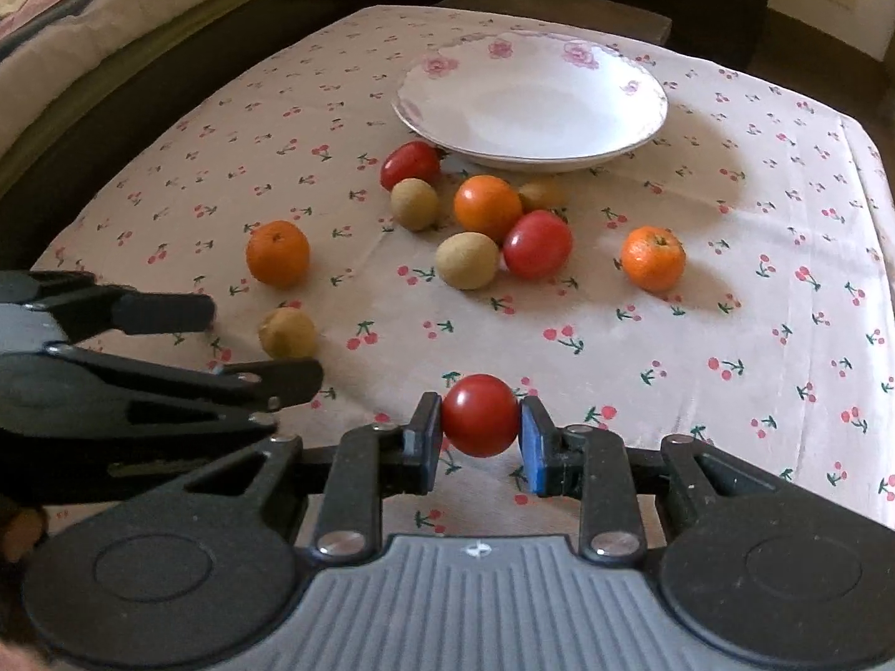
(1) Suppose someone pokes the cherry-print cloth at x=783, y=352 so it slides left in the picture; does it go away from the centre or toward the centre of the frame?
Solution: toward the centre
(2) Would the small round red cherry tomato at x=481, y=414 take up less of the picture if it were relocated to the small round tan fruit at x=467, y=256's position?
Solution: yes
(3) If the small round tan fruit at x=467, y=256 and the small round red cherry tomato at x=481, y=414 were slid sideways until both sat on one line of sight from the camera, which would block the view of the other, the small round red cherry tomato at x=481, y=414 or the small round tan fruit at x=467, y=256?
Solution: the small round red cherry tomato
